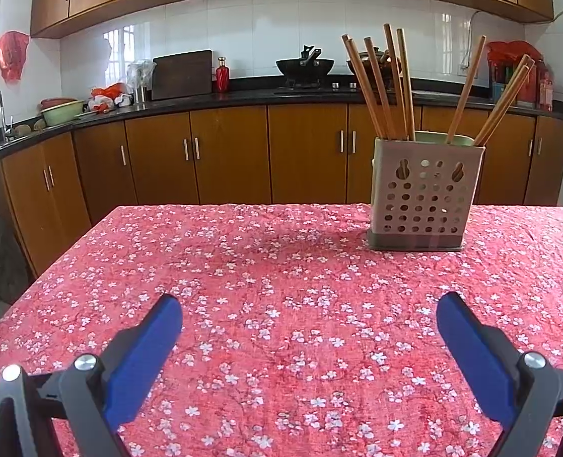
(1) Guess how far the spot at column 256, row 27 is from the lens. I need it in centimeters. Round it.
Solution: 166
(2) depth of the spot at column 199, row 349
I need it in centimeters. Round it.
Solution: 25
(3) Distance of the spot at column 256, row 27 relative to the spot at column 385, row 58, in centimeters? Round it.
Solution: 86
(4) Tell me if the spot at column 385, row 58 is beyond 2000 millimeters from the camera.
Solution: no
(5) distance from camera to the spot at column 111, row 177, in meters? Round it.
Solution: 1.55
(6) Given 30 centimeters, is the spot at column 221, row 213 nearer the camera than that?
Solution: no
